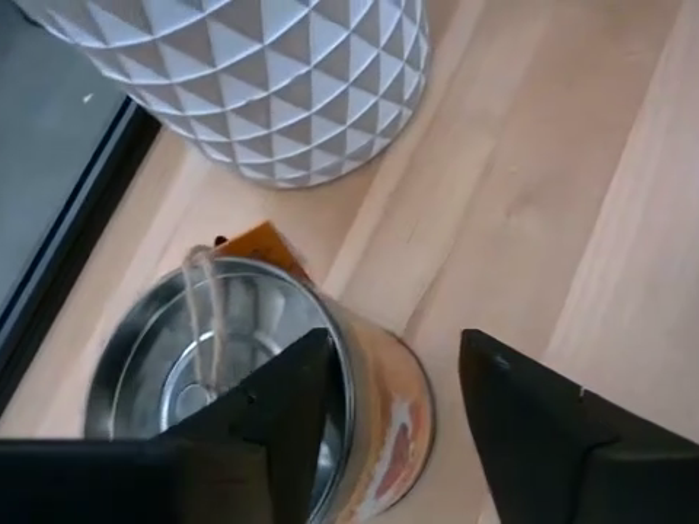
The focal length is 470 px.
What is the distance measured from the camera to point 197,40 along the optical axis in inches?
5.35

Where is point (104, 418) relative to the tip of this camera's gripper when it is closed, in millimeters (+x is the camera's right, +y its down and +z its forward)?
(-71, 19, 7)

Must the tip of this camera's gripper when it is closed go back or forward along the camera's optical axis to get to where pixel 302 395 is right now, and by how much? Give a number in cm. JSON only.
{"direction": "back", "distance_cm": 3.5}

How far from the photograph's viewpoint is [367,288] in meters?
0.20

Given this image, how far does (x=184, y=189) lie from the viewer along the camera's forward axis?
0.25m

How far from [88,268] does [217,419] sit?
237 mm

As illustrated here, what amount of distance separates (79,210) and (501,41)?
0.781 ft

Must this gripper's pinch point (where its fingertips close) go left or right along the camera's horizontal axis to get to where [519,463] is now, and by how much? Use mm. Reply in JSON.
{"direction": "right", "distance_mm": 17}

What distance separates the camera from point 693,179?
0.17m

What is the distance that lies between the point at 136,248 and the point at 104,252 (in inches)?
0.90

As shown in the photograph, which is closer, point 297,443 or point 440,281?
point 297,443

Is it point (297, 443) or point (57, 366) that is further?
point (57, 366)

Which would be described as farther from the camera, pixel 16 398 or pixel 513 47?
pixel 16 398

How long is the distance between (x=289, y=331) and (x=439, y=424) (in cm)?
8.9

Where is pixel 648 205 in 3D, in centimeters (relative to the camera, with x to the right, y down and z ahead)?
(10.7, -2.0, 16.8)

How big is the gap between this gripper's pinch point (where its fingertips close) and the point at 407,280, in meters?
0.09

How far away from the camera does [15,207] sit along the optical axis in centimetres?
170.8

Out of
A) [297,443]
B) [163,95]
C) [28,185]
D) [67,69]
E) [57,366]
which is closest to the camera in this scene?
[297,443]

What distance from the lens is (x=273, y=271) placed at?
107mm

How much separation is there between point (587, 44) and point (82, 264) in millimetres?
275

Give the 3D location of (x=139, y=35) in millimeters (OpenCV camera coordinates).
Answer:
(-60, -64, 134)

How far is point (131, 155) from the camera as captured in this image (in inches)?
10.86

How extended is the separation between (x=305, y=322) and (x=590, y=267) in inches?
4.54

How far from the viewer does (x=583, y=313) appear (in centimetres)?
16.5

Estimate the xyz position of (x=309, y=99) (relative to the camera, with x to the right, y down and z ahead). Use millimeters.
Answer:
(-14, -58, 169)

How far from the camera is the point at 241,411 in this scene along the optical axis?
6.6cm

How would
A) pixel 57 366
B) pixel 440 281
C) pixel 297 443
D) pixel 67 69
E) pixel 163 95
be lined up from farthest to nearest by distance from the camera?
pixel 67 69
pixel 57 366
pixel 440 281
pixel 163 95
pixel 297 443
